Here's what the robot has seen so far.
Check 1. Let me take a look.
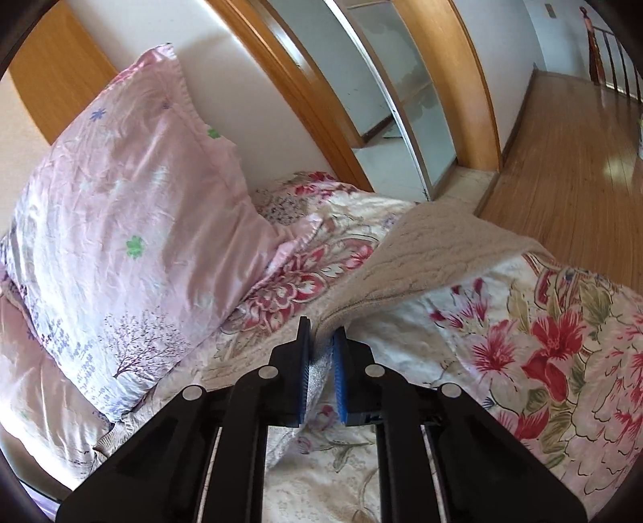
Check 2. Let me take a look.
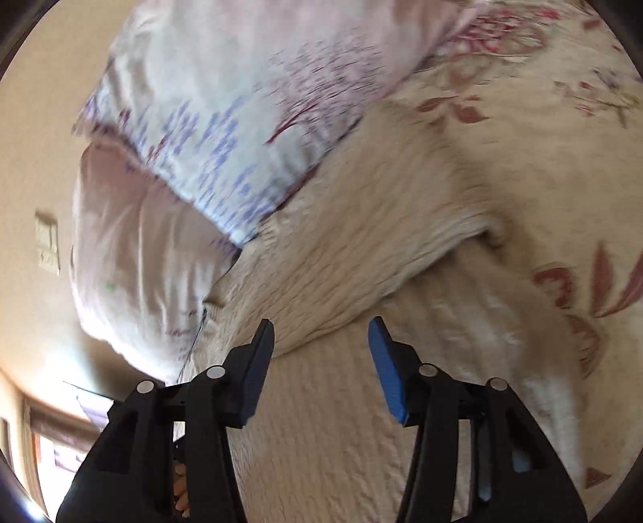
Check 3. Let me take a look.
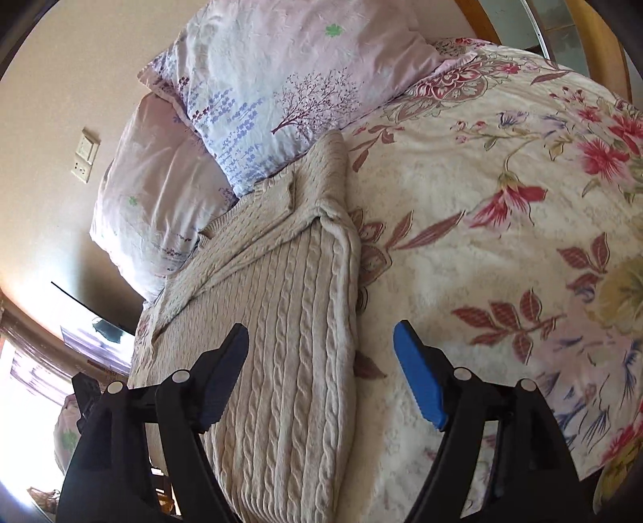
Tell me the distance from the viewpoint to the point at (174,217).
Relative to the camera, the point at (174,217) sits at a depth of 17.6 inches.
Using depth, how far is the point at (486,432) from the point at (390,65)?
The actual distance between the point at (486,432) and the point at (390,65) is close to 14.4 inches.
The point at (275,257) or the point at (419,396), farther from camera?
Of the point at (275,257) and the point at (419,396), the one farther from the camera is the point at (275,257).
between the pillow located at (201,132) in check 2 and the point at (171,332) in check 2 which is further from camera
Between the point at (171,332) in check 2 and the pillow located at (201,132) in check 2, the one that lies farther from the camera is the point at (171,332) in check 2.
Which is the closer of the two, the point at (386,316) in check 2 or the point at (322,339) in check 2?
In the comparison between the point at (386,316) in check 2 and the point at (322,339) in check 2, the closer to the camera is the point at (386,316) in check 2.
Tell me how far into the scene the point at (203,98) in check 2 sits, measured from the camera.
Looking through the camera, the point at (203,98) in check 2 is about 7.6 inches away.
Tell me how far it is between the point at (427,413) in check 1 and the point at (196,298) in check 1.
distance from the point at (427,413) in check 1 to the point at (196,298) in check 1 is roughly 8.9 inches
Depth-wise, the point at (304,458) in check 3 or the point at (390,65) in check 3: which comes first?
Between the point at (304,458) in check 3 and the point at (390,65) in check 3, the one more in the foreground is the point at (304,458) in check 3.
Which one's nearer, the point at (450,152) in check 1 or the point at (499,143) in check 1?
The point at (450,152) in check 1 and the point at (499,143) in check 1 differ in depth, and the closer of them is the point at (499,143) in check 1.
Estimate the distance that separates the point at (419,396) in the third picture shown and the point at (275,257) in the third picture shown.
In the real scene, the point at (419,396) in the third picture shown and the point at (275,257) in the third picture shown are separated by 7.8 inches, point to point.
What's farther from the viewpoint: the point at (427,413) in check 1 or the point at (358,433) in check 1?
For the point at (427,413) in check 1 versus the point at (358,433) in check 1, the deeper object is the point at (358,433) in check 1.
